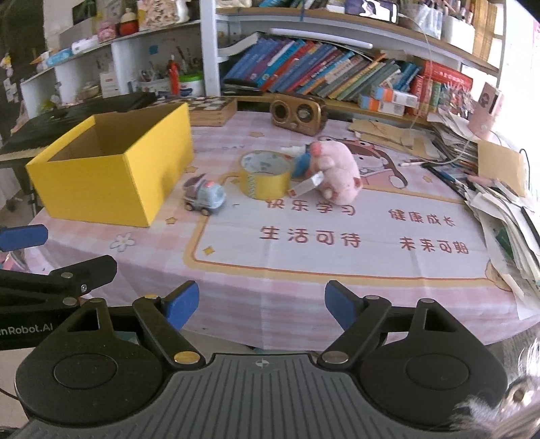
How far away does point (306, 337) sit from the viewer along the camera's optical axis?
314mm

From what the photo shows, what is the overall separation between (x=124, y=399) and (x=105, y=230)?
361mm

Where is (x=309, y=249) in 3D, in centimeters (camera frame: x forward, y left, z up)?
(31.2, -6.1, -3.2)

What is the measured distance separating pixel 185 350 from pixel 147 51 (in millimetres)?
1223

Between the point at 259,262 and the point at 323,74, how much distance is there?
0.668m

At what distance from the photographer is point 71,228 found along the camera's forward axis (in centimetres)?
33.3

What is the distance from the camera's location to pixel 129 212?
0.318 meters

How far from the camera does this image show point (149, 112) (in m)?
0.418

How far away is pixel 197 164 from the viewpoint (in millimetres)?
469

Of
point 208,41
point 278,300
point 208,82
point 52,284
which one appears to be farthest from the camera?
point 208,82

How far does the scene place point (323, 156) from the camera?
1.177 feet

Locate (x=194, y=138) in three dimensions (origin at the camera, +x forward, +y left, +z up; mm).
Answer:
(562, 159, 204)

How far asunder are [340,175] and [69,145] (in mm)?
502

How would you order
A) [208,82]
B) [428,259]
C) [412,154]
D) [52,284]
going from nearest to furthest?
[52,284], [428,259], [412,154], [208,82]

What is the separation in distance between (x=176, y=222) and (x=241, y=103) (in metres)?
0.553

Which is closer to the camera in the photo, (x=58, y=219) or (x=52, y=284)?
(x=52, y=284)

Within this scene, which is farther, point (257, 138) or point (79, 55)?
point (79, 55)

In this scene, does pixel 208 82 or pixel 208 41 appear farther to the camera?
pixel 208 82

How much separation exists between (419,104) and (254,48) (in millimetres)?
560

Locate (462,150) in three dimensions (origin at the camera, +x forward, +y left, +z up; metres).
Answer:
(0.471, -0.514, 0.188)

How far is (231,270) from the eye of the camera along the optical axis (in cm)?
28.8

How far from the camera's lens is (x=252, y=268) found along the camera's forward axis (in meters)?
0.290

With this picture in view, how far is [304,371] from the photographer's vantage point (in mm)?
52
